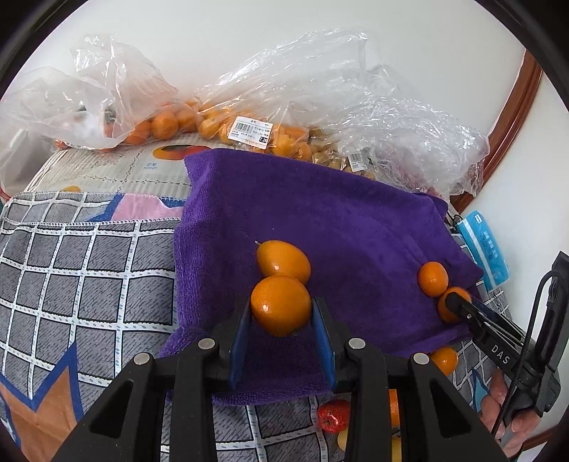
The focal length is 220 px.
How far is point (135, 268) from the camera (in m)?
0.131
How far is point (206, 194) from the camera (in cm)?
14.9
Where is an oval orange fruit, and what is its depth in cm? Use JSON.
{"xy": [445, 313], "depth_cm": 17.6}
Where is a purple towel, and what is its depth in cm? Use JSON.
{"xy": [366, 236], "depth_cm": 22.6}
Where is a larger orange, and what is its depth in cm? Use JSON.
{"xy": [281, 307], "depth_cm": 10.1}
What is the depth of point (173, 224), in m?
0.161
